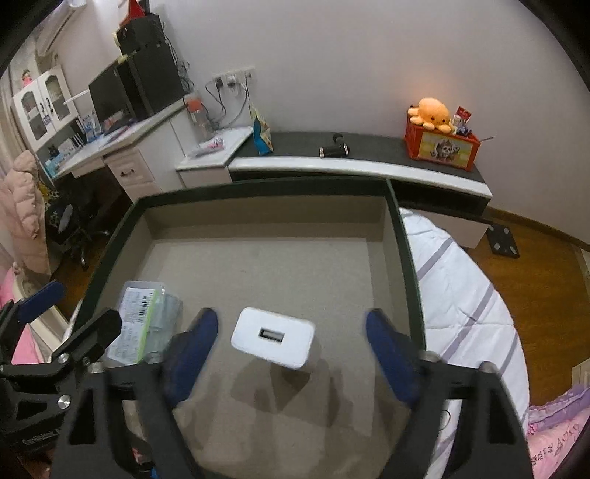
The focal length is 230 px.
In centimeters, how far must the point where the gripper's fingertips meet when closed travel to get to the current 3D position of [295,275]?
7.3

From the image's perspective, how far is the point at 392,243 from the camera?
169 millimetres

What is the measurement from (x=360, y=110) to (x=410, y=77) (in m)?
0.317

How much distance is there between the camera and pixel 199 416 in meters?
0.132

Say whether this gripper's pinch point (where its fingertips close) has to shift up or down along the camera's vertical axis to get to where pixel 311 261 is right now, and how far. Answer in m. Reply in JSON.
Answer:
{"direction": "up", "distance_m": 0.029}

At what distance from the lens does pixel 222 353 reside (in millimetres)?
164

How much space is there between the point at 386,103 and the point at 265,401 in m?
1.158

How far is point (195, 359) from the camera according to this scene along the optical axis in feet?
0.260

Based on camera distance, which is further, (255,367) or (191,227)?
(191,227)

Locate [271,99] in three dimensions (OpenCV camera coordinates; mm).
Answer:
(-95, -773, 955)

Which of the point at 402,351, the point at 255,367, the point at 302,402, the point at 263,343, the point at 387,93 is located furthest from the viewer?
the point at 387,93

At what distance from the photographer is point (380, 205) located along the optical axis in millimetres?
196

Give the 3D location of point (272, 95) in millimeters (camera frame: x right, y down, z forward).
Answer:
(-92, -784, 937)

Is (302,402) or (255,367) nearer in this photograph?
(302,402)

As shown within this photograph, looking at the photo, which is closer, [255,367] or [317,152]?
[255,367]

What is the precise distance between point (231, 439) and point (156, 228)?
248 mm

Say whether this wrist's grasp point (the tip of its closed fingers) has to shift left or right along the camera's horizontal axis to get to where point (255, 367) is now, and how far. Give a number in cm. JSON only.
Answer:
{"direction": "left", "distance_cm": 2.8}

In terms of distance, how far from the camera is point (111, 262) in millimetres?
187

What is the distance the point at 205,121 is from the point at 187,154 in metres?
0.215

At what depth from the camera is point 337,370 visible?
14.6 cm

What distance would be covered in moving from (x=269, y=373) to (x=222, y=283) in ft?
0.308

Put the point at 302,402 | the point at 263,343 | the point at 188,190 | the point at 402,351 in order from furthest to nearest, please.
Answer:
the point at 188,190 → the point at 302,402 → the point at 263,343 → the point at 402,351

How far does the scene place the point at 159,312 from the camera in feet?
0.535

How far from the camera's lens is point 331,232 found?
221 millimetres

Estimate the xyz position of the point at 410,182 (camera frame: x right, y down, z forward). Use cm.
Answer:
(45.7, -27.1, 75.2)

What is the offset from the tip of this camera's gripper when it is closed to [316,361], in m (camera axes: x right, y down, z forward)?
(0.018, 0.042, 0.024)

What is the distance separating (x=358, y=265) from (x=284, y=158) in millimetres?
823
